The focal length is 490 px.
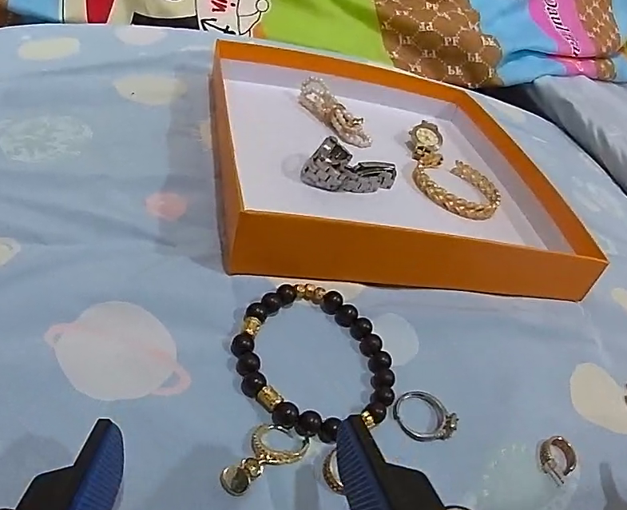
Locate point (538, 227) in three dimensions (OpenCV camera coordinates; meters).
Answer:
(0.148, -0.020, 0.298)

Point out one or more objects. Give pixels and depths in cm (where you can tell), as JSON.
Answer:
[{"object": "gold pendant earring", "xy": [267, 455], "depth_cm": 14.4}, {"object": "silver watch band", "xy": [347, 173]}, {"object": "small gold watch", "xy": [425, 135], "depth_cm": 33.1}, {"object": "gold bracelet", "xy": [457, 187]}, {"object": "black bead bracelet", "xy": [311, 359]}, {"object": "silver ring", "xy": [423, 416]}]

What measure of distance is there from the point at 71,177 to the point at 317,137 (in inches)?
6.07

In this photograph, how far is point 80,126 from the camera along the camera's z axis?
248 mm

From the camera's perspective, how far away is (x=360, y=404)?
169mm

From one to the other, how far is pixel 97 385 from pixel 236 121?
0.650 feet

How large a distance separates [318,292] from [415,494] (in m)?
0.118

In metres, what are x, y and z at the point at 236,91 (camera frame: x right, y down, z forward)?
(-0.051, -0.114, 0.326)

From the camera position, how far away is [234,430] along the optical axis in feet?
0.485

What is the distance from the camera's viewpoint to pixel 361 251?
0.656ft

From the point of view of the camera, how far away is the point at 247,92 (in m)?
0.330

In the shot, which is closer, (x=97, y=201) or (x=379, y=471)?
(x=379, y=471)

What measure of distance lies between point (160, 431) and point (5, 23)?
45.1 cm

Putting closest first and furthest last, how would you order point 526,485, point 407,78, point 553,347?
point 526,485, point 553,347, point 407,78

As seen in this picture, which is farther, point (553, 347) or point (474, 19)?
point (474, 19)

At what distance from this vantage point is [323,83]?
35.8 cm

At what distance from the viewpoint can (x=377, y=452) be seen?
3.94 inches

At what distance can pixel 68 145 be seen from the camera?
9.20 inches
